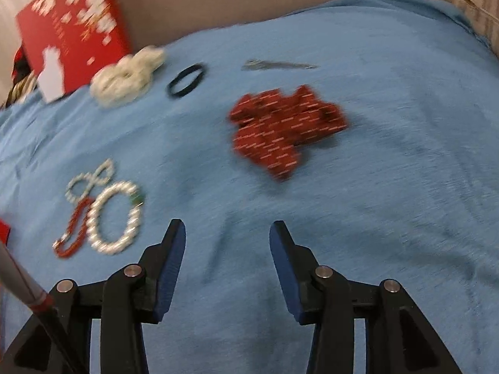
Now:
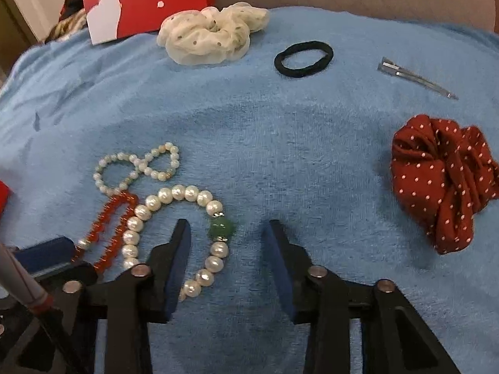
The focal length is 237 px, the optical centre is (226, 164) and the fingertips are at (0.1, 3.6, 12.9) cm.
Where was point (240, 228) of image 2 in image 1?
[147, 196]
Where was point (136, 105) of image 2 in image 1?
[85, 142]
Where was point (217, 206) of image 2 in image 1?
[134, 187]
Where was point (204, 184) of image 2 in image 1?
[128, 177]
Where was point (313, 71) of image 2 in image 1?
[192, 88]
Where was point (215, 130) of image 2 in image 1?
[133, 144]
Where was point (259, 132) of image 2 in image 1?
[156, 138]
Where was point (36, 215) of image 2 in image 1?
[31, 236]
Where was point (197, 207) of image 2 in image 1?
[125, 193]
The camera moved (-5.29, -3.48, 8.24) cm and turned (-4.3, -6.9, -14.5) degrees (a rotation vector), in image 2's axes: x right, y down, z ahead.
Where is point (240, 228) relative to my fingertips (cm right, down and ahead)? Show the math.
Match in image 1: (147, 196)
Lens distortion: small
With the camera's turn undone = (147, 196) rotated by (4.3, 6.9, 14.5) degrees = (175, 161)
Parallax in y = 161 - 228 = -67 px
Pixels from centre = 161 - 164 = -3 px
Depth = (focal length * move down - pixels from centre * move ahead) / parallax = (237 * (-3.48) - (-3) * 8.24) / (-67) = (-824.76 - (-24.72)) / (-67) = -800.04 / (-67) = 11.9 cm
Right of the camera = (x - centre x) * depth / focal length = (240 - 226) * 11.9 / 237 = 0.7 cm
Down from the camera = (y - centre y) * depth / focal length = (228 - 164) * 11.9 / 237 = 3.2 cm
Offset = (right, down, depth) - fingertips = (0.7, 3.2, 11.9) - (0.1, 3.6, 12.9) = (0.6, -0.4, -1.0) cm
Between the fingers? yes
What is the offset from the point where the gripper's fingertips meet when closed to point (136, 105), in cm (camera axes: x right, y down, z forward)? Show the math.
Match in image 1: (85, 142)
Lens distortion: too large to triangulate
Depth: about 19.7 cm
Right of the camera: about -8.1 cm
Down from the camera: about -5.3 cm
Offset = (right, down, depth) - fingertips = (-8.1, -5.3, 19.7) - (0.1, 3.6, 12.9) = (-8.2, -8.9, 6.8) cm
Between the fingers? no
